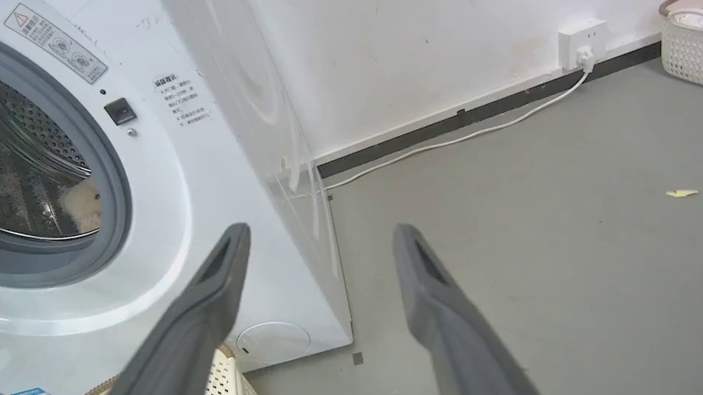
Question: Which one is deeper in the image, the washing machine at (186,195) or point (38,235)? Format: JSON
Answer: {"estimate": "point (38,235)"}

